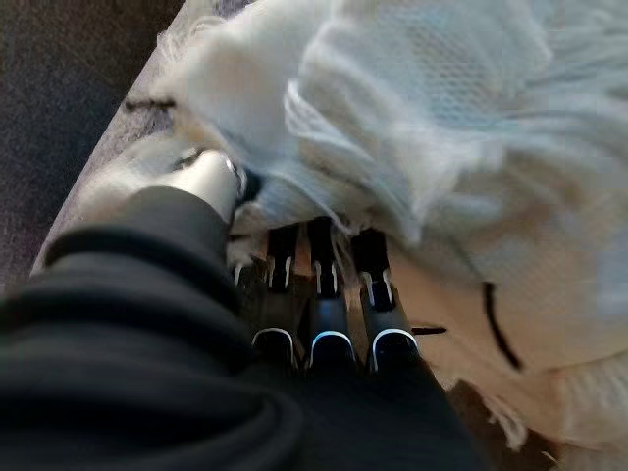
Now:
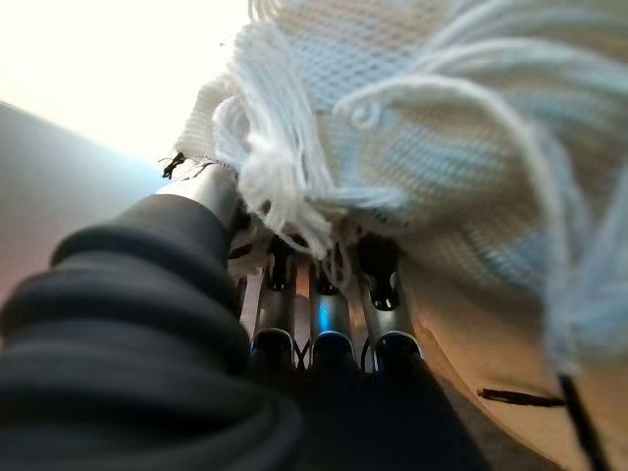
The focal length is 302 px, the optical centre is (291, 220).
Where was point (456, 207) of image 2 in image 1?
moved
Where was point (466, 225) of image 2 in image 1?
moved
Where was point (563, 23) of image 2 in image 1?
out of view
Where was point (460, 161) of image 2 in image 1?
moved
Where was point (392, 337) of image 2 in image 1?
on the gripper
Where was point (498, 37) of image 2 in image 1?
out of view
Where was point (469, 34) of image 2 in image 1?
out of view
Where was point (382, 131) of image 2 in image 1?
moved
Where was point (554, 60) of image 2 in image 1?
out of view
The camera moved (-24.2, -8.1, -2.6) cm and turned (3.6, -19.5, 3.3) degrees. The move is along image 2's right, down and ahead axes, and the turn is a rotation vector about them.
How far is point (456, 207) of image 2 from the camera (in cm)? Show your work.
Same point in image 1: it moved, so can't triangulate
Estimated depth ~ 7.8 cm
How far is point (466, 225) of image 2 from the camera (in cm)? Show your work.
Same point in image 1: it moved, so can't triangulate
Estimated depth ~ 8.2 cm
